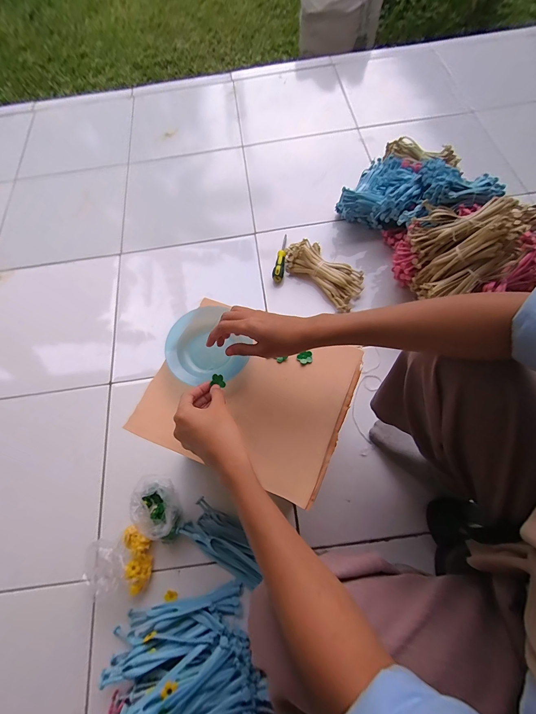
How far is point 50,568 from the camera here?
0.609m

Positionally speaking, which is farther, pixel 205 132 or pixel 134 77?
pixel 134 77

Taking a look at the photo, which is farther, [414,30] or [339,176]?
[414,30]

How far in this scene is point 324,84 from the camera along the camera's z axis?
117.1 centimetres

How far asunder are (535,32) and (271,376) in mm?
1652

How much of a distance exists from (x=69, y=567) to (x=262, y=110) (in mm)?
1536

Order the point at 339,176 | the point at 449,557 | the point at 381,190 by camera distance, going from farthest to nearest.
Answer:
the point at 339,176 > the point at 381,190 > the point at 449,557

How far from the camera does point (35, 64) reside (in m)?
1.583

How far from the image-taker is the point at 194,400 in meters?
0.381

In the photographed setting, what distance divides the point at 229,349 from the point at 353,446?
1.275 feet

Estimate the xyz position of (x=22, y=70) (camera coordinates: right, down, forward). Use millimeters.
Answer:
(-1274, -1488, 1567)

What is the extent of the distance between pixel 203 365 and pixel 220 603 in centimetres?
43.0

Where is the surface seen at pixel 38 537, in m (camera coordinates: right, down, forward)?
(-0.498, 0.393, 0.656)

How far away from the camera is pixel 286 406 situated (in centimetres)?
43.9

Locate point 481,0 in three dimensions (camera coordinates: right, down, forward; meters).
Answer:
(1.041, -1.737, 1.473)

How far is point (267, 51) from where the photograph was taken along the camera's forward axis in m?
1.552

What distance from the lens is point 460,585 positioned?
355 millimetres

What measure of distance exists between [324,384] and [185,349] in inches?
8.41

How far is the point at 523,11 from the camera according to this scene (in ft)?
5.413

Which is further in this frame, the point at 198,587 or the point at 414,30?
the point at 414,30

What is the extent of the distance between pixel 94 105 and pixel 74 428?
1218 millimetres

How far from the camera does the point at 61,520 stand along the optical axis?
679mm

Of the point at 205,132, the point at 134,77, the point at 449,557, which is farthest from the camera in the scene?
the point at 134,77
